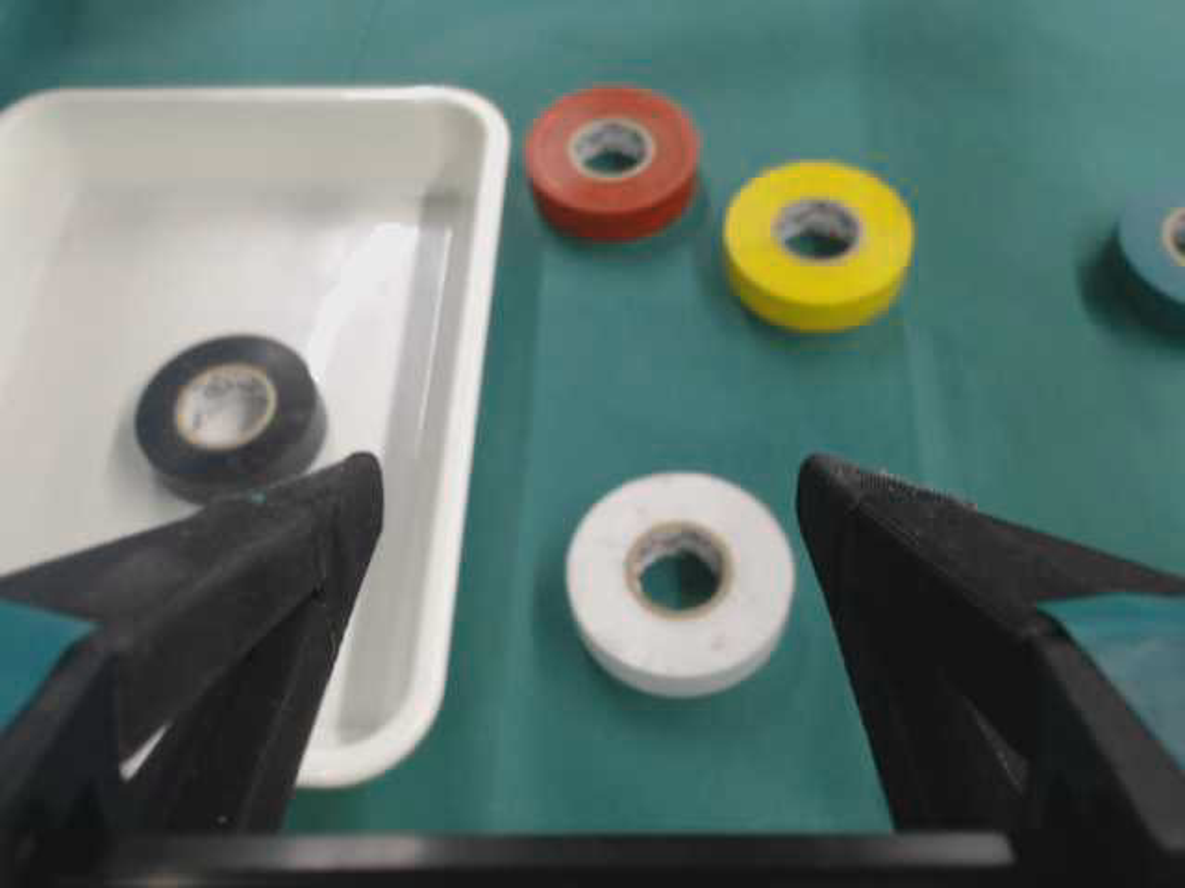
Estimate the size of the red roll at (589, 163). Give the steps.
True span ≈ 7.2 cm
Edges: (526, 163), (697, 163)
Apparent span = 697 − 526 = 171 px
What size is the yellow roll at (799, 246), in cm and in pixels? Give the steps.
True span ≈ 7.3 cm
Edges: (724, 246), (911, 246)
Apparent span = 911 − 724 = 187 px
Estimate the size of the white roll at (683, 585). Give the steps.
True span ≈ 7.5 cm
Edges: (567, 585), (793, 585)
Apparent span = 793 − 567 = 226 px
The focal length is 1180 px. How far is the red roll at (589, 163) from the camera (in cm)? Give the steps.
Distance = focal length × true span / apparent span = 1180 × 7.2 / 171 = 49.7 cm
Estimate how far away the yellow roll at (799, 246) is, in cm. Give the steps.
Distance = focal length × true span / apparent span = 1180 × 7.3 / 187 = 46.1 cm
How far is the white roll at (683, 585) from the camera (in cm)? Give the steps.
Distance = focal length × true span / apparent span = 1180 × 7.5 / 226 = 39.2 cm
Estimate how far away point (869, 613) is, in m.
0.141
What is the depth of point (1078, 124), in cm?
51.9
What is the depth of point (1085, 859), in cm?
8.9
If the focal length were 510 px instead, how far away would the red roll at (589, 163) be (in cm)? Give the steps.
Distance = focal length × true span / apparent span = 510 × 7.2 / 171 = 21.5 cm
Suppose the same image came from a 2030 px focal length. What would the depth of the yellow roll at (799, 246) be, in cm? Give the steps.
Distance = focal length × true span / apparent span = 2030 × 7.3 / 187 = 79.2 cm
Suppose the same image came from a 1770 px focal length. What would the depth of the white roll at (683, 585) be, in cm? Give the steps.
Distance = focal length × true span / apparent span = 1770 × 7.5 / 226 = 58.7 cm
